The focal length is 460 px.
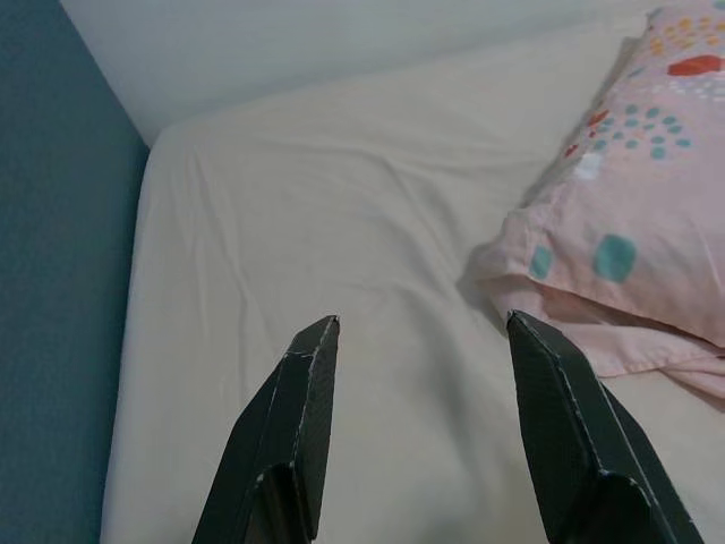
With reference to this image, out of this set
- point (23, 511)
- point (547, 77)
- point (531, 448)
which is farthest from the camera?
point (547, 77)

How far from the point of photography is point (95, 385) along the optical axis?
0.471 meters

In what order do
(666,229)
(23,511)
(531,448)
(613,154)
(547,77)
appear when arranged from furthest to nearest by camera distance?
1. (547,77)
2. (613,154)
3. (666,229)
4. (23,511)
5. (531,448)

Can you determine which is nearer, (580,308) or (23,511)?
(23,511)

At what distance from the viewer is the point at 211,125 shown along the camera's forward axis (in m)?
0.849

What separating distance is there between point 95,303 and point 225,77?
0.504 meters

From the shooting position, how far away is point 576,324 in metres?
0.453

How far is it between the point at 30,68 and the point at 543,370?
64.8 centimetres

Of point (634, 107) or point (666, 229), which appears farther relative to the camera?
point (634, 107)

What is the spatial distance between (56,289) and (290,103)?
1.797 ft

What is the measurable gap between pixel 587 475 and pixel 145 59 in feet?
2.993

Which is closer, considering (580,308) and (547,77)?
(580,308)

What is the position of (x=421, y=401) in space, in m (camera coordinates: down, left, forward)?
(0.121, -0.052, 0.438)

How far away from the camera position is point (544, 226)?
1.465 ft

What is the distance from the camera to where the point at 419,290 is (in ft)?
1.735

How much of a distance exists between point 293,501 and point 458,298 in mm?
454

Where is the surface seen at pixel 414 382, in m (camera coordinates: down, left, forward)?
(0.106, -0.046, 0.453)

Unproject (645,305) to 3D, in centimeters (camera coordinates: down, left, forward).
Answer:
(2.9, -25.1, 41.7)

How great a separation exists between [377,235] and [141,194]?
41.5 centimetres

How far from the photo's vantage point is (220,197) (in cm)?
70.3

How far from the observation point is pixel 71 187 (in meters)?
0.539

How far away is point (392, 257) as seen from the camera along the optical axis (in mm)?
571

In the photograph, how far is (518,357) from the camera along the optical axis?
0.349 ft
